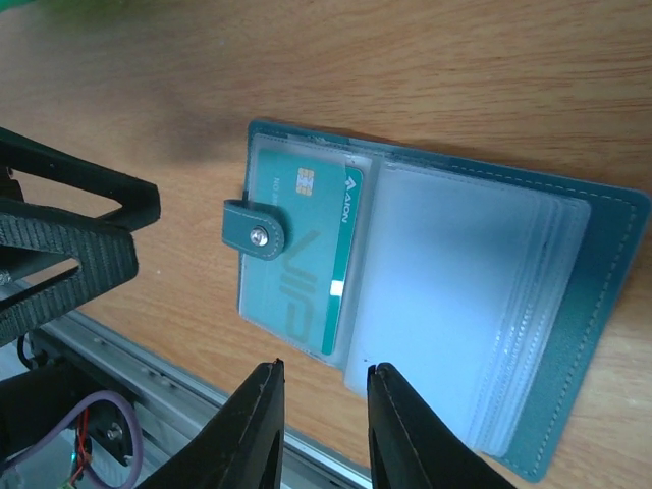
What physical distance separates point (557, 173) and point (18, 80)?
0.439 metres

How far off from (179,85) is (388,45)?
0.131m

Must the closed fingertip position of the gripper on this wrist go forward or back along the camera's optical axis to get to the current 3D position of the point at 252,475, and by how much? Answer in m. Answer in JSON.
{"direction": "back", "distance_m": 0.029}

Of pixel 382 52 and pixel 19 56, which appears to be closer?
pixel 382 52

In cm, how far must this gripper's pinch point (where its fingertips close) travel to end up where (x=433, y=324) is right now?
6.3

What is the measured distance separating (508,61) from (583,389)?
10.8cm

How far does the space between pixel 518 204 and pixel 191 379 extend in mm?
267

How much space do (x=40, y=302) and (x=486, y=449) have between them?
0.499 ft

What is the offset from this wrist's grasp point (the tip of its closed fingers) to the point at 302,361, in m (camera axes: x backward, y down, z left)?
(-0.109, 0.027, 0.011)

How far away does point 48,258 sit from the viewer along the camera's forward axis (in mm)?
170

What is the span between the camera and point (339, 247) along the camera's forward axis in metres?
0.165

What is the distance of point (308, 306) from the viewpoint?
181 mm

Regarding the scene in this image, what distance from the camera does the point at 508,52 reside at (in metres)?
0.125

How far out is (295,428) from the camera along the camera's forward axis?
0.216 meters

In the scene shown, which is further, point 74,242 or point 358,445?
point 358,445

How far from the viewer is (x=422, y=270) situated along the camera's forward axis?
5.64 inches

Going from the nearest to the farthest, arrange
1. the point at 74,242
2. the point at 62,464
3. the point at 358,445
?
the point at 74,242
the point at 358,445
the point at 62,464

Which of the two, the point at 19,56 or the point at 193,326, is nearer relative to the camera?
the point at 193,326

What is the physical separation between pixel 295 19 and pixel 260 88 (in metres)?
0.034

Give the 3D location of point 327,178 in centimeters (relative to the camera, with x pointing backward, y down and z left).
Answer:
(-16.3, -2.6, -0.2)

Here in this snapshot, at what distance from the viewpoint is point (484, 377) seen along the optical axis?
13.7cm

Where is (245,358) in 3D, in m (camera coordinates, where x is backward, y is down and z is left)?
(-0.232, 0.067, 0.045)

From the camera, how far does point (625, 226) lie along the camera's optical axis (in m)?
0.110

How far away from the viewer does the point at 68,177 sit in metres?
0.157

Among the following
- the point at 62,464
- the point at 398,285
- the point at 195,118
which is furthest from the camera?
the point at 62,464

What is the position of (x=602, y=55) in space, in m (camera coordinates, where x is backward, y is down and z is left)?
(-0.112, -0.052, -0.079)

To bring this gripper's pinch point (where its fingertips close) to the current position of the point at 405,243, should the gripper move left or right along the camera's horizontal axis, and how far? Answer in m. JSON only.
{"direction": "right", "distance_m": 0.029}
